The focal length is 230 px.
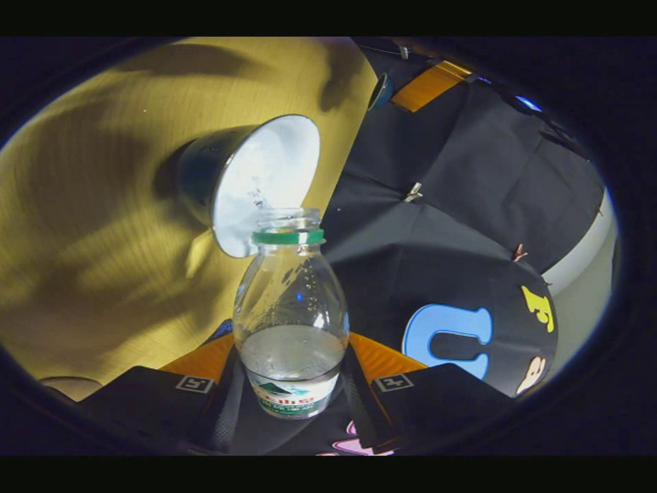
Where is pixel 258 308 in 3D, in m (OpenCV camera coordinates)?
(-0.032, 0.033, 0.094)

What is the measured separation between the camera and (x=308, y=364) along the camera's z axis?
96 mm

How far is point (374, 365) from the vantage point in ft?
0.311

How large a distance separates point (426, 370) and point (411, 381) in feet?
0.034

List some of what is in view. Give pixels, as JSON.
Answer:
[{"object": "water bottle", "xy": [291, 308]}]

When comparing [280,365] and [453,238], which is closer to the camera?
[280,365]

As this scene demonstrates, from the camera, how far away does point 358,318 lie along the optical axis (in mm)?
500

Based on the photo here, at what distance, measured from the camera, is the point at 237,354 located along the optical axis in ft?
0.332

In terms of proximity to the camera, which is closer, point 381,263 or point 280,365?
point 280,365

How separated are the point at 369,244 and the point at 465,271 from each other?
0.284m

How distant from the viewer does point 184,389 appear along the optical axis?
5.3cm

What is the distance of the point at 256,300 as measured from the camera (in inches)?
3.74

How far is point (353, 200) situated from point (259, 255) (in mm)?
588

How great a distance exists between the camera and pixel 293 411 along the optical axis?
0.106 metres

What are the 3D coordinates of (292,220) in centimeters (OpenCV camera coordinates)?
(-1.6, -1.3, 9.7)

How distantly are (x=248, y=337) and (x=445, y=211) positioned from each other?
0.646 m

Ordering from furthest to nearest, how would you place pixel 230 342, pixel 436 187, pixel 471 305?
pixel 436 187, pixel 471 305, pixel 230 342

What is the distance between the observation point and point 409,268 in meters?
0.530
